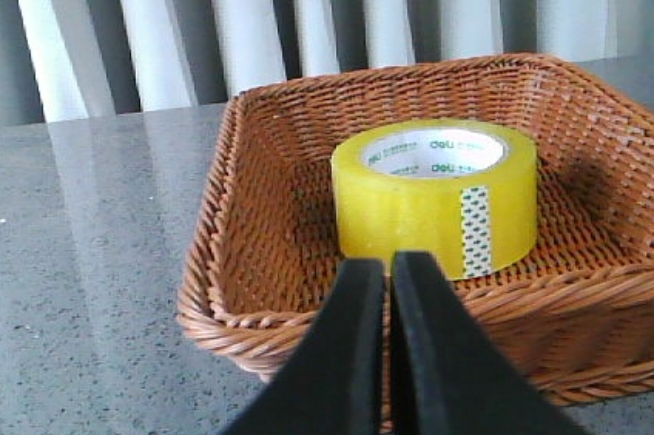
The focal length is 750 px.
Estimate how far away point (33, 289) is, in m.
0.427
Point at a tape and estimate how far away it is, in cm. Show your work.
Position in the image: (446, 187)
Opposite edges: (335, 198), (536, 198)
Size in the image = 536 - 335 = 201 px
Physical size ~ 10.3 cm
Depth = focal length * physical size / size in the image = 750 * 10.3 / 201 = 38.4 cm
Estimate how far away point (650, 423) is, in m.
0.285
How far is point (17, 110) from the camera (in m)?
0.774
